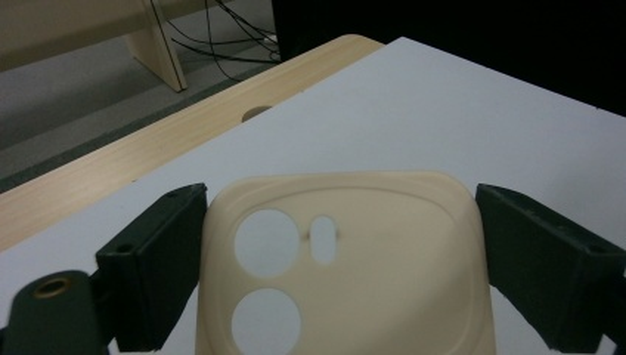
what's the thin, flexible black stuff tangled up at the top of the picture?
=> some cables
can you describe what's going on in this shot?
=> a gripper with two dark jaws is holding a beige phone case over a white surface on a light wood table. the case has a few cutouts you can see the white through. in the background there's a grey floor with some black cables on it.
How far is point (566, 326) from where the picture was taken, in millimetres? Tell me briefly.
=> Somewhere near 62 millimeters.
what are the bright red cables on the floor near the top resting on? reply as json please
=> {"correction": "the cables are black, not bright red", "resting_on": "grey floor"}
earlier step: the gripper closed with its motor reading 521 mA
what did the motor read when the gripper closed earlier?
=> it read 521 mA when the gripper closed.
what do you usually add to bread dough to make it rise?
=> yeast
